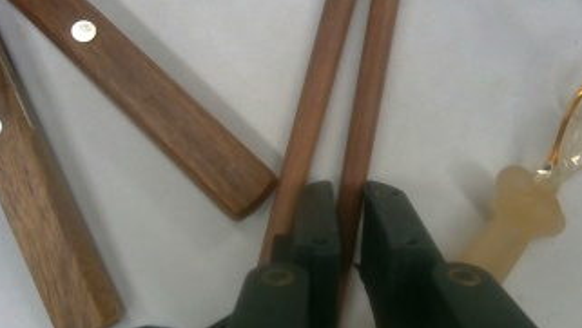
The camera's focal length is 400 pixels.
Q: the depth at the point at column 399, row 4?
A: 0.108 m
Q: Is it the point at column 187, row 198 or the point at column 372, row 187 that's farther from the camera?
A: the point at column 187, row 198
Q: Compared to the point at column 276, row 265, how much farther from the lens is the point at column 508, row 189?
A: 0.034 m
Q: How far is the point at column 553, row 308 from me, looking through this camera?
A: 0.104 m
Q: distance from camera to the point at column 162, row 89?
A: 0.103 m
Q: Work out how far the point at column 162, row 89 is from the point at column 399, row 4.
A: 0.067 m
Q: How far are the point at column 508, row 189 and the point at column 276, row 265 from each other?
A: 0.070 m
